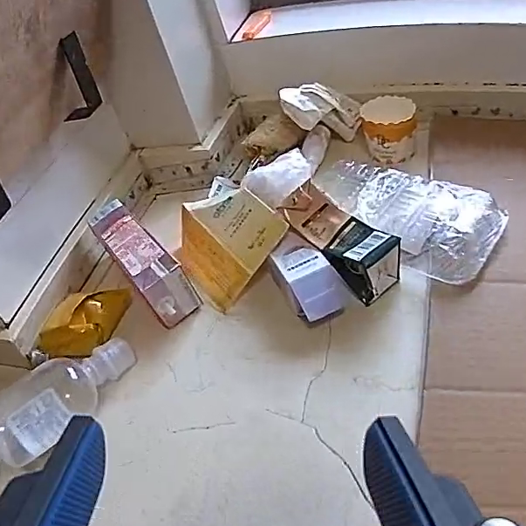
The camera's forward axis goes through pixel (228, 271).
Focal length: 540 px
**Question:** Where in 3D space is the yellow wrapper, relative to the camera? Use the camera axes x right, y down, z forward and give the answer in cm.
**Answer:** [-11.9, 3.2, 42.2]

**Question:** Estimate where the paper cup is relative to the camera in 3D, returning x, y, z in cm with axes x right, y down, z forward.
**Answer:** [14.8, -14.6, 47.0]

